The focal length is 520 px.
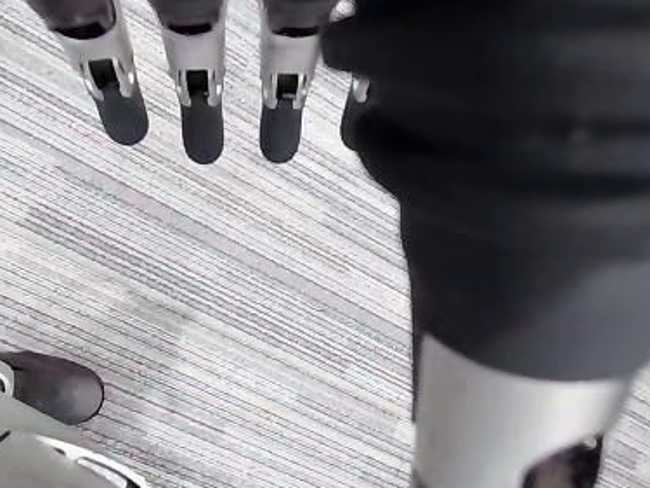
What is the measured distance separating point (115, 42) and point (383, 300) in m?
0.592

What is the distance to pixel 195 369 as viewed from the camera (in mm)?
579

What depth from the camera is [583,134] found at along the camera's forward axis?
0.054 m

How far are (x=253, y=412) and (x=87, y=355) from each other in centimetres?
20.2

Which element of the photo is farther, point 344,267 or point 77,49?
point 344,267

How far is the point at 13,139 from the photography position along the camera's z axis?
527mm

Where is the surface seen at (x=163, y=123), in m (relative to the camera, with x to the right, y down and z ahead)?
(-0.187, -0.140, 0.601)

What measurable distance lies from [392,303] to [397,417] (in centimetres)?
14.9

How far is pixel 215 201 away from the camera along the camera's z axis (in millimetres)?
615

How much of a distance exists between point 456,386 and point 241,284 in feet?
1.821

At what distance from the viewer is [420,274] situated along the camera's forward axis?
72 millimetres

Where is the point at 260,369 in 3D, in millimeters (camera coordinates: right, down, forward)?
(-77, 151, 615)

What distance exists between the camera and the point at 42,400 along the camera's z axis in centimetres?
48.5

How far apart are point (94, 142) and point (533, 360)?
58.3 cm

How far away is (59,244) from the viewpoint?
0.534 metres

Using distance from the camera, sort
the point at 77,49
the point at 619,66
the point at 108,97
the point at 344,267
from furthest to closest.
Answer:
1. the point at 344,267
2. the point at 108,97
3. the point at 77,49
4. the point at 619,66

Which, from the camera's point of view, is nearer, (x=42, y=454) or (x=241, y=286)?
(x=42, y=454)

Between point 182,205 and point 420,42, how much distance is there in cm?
56.9

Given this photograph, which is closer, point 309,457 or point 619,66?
point 619,66

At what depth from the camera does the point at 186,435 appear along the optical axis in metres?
0.566

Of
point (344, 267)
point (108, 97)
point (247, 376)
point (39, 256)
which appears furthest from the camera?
point (344, 267)

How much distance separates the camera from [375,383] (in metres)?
0.681

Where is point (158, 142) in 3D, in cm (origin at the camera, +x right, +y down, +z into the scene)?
(-19.2, -11.7, 59.4)
